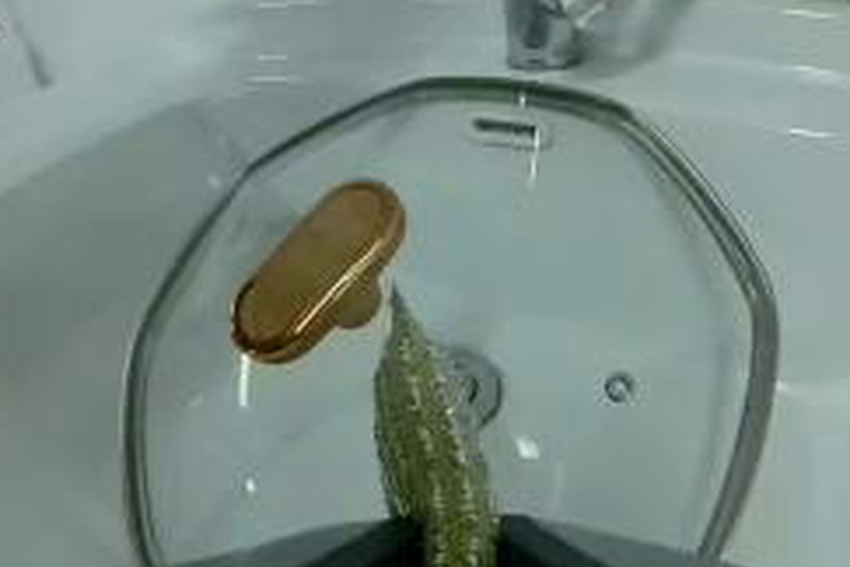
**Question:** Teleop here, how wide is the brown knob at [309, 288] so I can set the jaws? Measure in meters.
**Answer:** About 0.041 m.

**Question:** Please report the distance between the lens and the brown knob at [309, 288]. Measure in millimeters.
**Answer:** About 171 mm.

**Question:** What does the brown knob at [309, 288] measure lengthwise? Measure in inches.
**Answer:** About 2.8 in.

